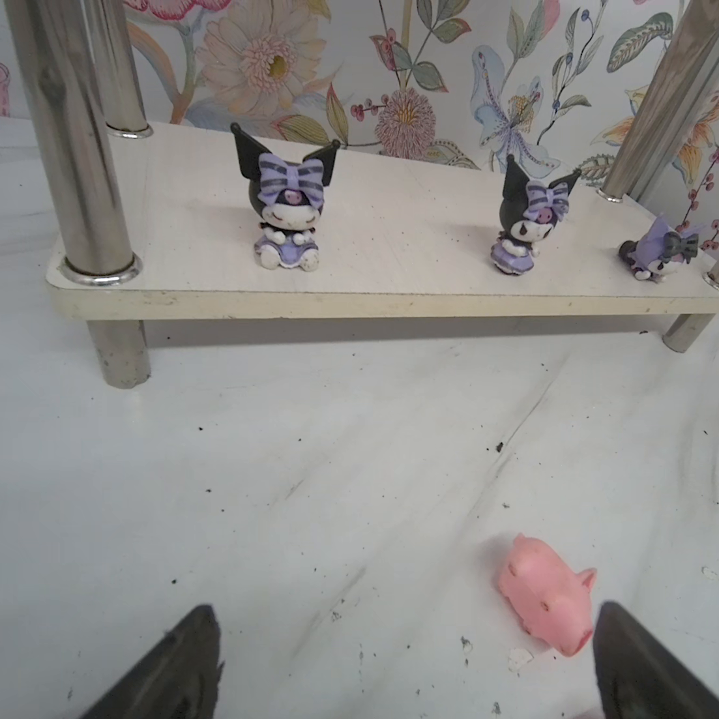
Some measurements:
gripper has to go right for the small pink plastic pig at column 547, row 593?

Yes.

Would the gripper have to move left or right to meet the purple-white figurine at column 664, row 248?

Right.

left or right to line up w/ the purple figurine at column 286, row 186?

Left.

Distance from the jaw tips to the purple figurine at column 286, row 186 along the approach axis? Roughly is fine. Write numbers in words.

One hundred sixty-one millimetres.

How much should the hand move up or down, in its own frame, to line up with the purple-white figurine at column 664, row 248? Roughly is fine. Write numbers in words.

Up: twenty-three millimetres.

